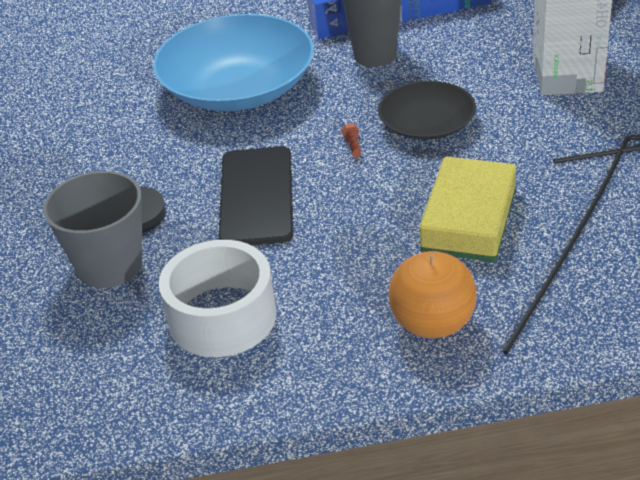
The phone near (256,196) is how far from the camera?
Answer:
~1093 millimetres.
I want to know how far the spot at pixel (528,2) is from the sponge near (468,209).
Answer:
~426 millimetres.
In this image, which is closer: the cup near (95,209) or the spot at pixel (312,26)?
Answer:
The cup near (95,209).
Roughly how far is the spot at pixel (312,26) from the cup near (95,209) in the actual scene?
Answer:
~413 millimetres.
